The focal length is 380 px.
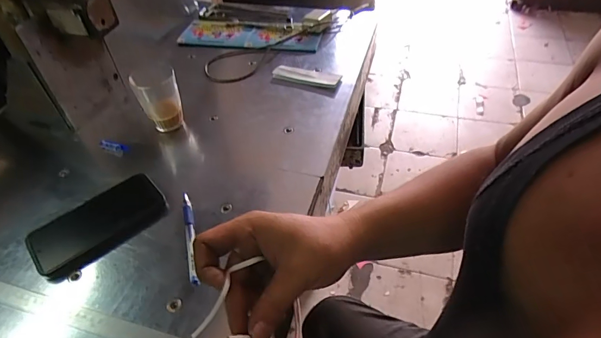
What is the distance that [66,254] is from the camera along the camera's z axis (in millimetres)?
468

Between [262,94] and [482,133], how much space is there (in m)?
1.290

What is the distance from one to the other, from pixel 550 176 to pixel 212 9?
2.824 feet

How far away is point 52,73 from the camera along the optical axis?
1.862ft

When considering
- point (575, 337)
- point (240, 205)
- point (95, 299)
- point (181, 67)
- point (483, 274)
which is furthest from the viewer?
point (181, 67)

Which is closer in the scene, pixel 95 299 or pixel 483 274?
pixel 483 274

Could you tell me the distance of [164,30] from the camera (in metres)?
0.827

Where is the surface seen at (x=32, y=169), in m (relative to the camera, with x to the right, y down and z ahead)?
(-0.414, 0.001, 0.593)

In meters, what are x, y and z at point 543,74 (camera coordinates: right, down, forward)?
(1.142, -0.444, 1.805)

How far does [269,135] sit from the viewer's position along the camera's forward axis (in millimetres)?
603

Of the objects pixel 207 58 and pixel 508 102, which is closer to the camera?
pixel 207 58

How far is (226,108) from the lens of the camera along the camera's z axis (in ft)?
2.153

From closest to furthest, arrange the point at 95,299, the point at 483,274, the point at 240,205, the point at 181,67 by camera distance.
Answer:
the point at 483,274
the point at 95,299
the point at 240,205
the point at 181,67

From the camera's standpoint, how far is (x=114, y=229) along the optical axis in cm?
49.0

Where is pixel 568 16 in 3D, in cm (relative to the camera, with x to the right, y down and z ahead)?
(136.1, -77.8, 195.2)

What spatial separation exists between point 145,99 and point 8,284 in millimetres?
288

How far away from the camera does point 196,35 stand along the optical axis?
0.821 meters

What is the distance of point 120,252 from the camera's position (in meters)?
0.471

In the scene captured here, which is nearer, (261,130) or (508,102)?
(261,130)

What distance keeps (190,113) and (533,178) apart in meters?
0.538

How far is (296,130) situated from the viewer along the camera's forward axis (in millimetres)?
609

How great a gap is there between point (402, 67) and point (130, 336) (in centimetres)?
187.3
